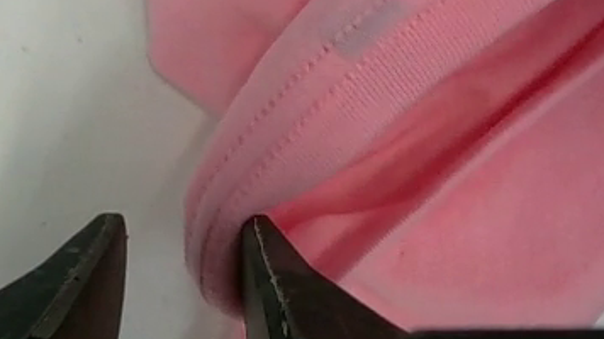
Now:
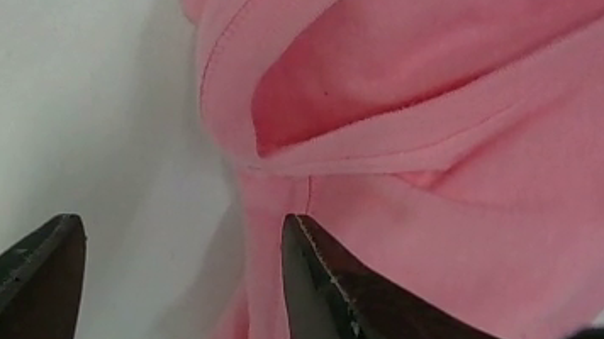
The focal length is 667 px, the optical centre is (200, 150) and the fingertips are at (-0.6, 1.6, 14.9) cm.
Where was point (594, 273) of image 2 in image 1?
[587, 299]
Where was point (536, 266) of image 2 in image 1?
[530, 298]
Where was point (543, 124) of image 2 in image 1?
[528, 156]
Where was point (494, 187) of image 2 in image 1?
[483, 222]
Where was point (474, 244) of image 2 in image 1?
[467, 281]
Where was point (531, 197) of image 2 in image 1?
[521, 231]
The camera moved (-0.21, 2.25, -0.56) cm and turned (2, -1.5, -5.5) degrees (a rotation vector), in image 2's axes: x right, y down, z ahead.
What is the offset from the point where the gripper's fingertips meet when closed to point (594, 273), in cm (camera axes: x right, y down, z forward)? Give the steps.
Same point in image 1: (587, 299)
Lens distortion: small
Corrected for the turn = (587, 299) rotated by (-2, 1.5, 5.5) degrees = (597, 364)
Parallax in y = 364 - 273 = 91 px
Pixels from centre = 364 - 150 = 214 px
Depth = (focal length * move down - pixels from centre * move ahead) / parallax = (667 * 2.25 - 214 * (-0.56)) / 91 = (1500.75 - (-119.84)) / 91 = 1620.59 / 91 = 17.8 cm
Right of the camera ≈ 10.7 cm
Down from the camera ≈ 3.4 cm
Offset = (right, down, depth) - fingertips = (10.7, 3.4, 17.8) - (-0.6, 1.6, 14.9) = (11.3, 1.8, 2.9) cm
If I closed now, would that point be between the fingertips? no
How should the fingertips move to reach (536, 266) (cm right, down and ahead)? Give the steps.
Same point in image 1: (530, 298)
Lens distortion: small
Corrected for the turn = (530, 298) rotated by (-2, 1.5, 5.5) degrees = (538, 357)
Parallax in y = 357 - 266 = 91 px
Pixels from centre = 357 - 150 = 207 px
Depth = (focal length * move down - pixels from centre * move ahead) / parallax = (667 * 2.25 - 207 * (-0.56)) / 91 = (1500.75 - (-115.92)) / 91 = 1616.67 / 91 = 17.8 cm
Right of the camera ≈ 9.1 cm
Down from the camera ≈ 3.2 cm
Offset = (right, down, depth) - fingertips = (9.1, 3.2, 17.8) - (-0.6, 1.6, 14.9) = (9.7, 1.6, 2.9) cm
If I closed now, would that point be between the fingertips? no
